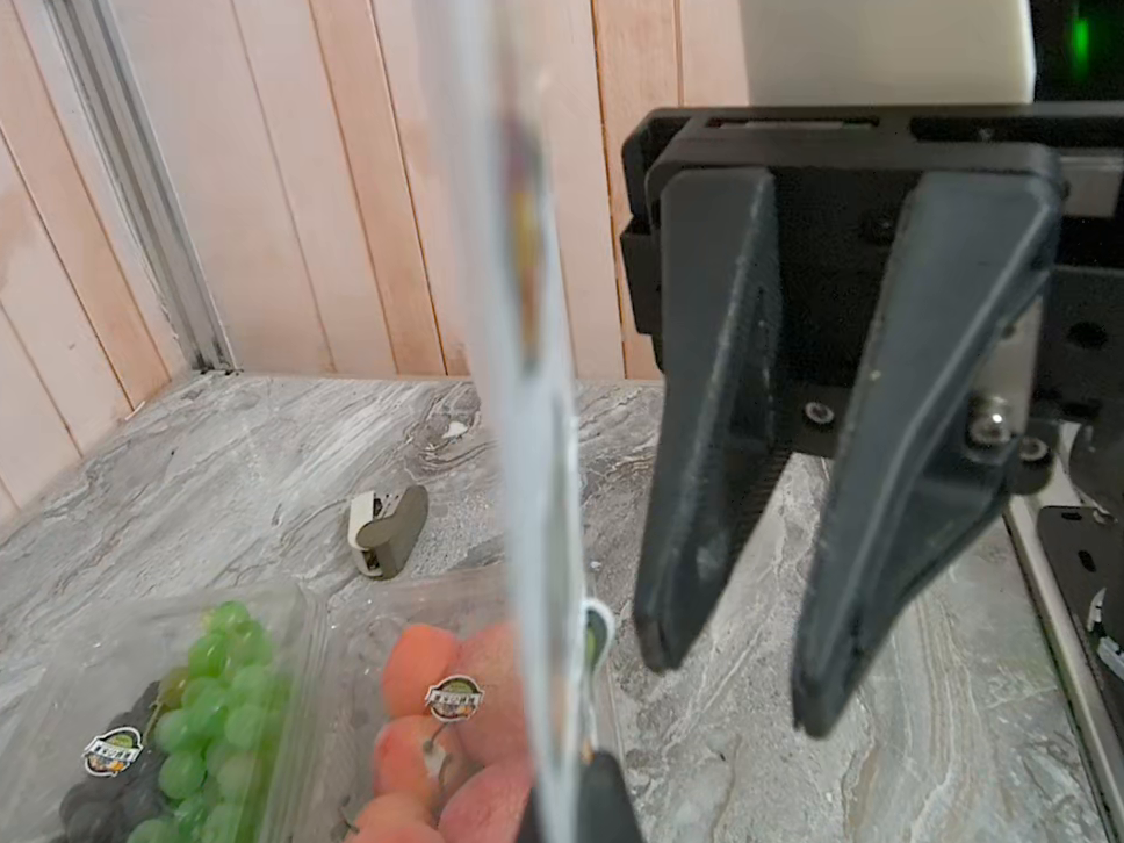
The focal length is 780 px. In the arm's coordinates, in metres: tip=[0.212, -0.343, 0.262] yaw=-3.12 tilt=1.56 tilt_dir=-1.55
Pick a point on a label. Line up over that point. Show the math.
Label: pixel (113, 750)
Where the gripper would land: (577, 790)
Offset right in the image ≈ -0.227 m
Offset up in the image ≈ 0.160 m
Image right, in the arm's axes = (cos(yaw), sin(yaw)) = (cos(-3.12), sin(-3.12)) = (-1.000, -0.022)
Image up, in the arm's axes = (-sin(yaw), cos(yaw)) = (0.022, -1.000)
Move = offset right · image right + offset up · image up = -0.227 · (-1.000, -0.022) + 0.160 · (0.022, -1.000) = (0.231, -0.155) m
New position = tip + move = (0.212, -0.343) + (0.231, -0.155) = (0.443, -0.498) m
Length of the move = √(0.231² + (-0.155)²) = 0.278 m
Lined up before moving (within 0.02 m)? 0.278 ≥ 0.02, so no
